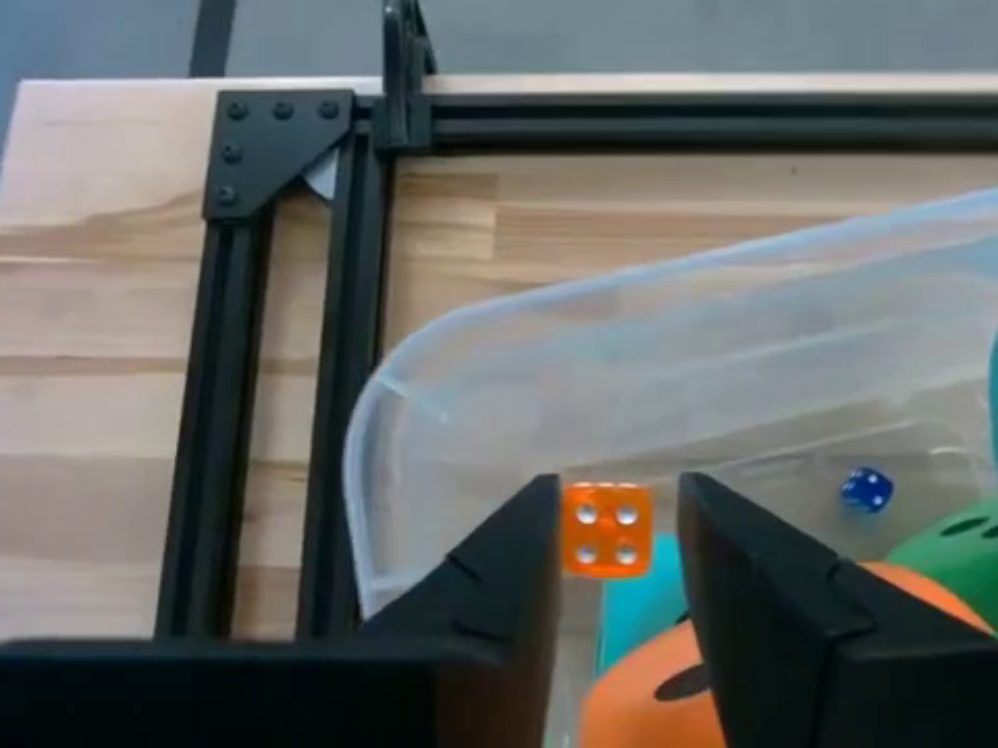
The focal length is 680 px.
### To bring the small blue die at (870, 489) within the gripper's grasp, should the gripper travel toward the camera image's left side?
no

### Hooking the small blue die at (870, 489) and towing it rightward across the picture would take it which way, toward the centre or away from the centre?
away from the centre

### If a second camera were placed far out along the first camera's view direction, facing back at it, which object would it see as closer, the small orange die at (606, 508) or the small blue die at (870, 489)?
the small blue die

